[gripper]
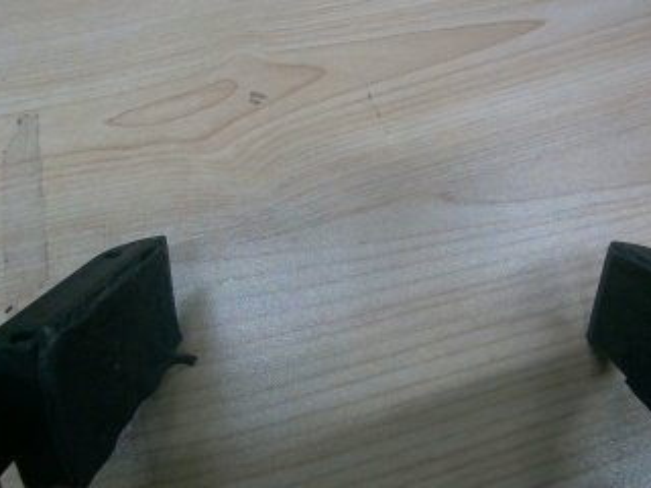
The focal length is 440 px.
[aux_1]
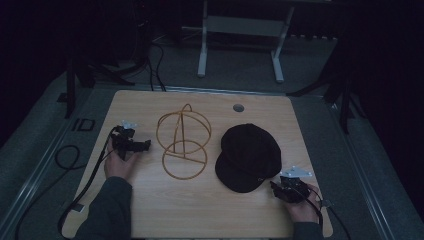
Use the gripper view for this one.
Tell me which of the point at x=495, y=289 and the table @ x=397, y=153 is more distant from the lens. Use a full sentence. Of the point at x=495, y=289 and the table @ x=397, y=153, the more remote from the camera is the table @ x=397, y=153.
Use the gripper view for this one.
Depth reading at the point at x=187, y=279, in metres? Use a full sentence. The picture puts the point at x=187, y=279 at a depth of 0.133 m.
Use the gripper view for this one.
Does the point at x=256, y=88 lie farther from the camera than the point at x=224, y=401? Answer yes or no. yes
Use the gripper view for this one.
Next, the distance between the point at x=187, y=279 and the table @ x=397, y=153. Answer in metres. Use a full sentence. Taking depth into account, the point at x=187, y=279 and the table @ x=397, y=153 are 0.078 m apart.
